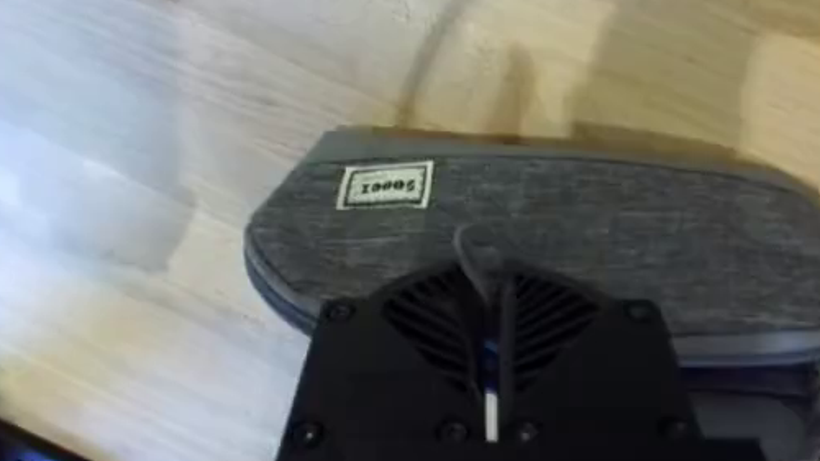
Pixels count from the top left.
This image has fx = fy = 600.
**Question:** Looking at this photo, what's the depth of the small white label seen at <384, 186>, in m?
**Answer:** Looks like 0.228 m.

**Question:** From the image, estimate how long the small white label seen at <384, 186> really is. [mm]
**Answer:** around 34 mm

